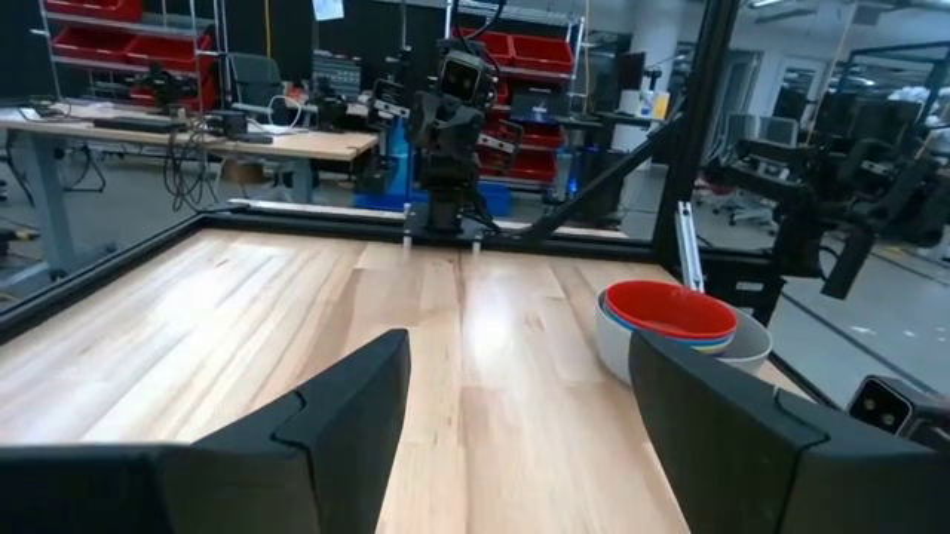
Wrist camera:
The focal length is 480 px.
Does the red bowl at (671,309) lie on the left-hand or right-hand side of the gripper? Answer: Right.
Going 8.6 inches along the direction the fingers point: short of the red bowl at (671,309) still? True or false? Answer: True.
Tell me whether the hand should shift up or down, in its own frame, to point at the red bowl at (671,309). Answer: Down.
